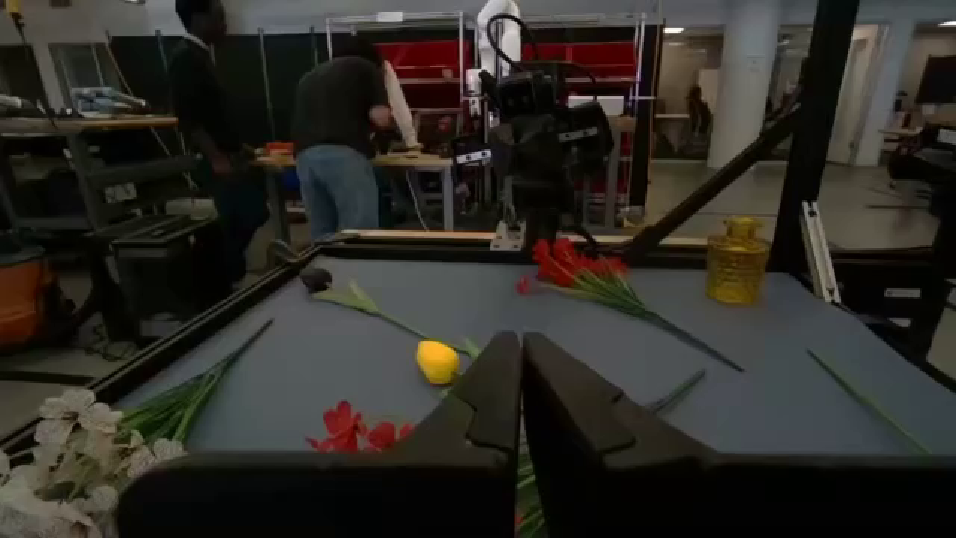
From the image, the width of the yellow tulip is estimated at four centimetres.
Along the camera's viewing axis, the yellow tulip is forty-three centimetres out.
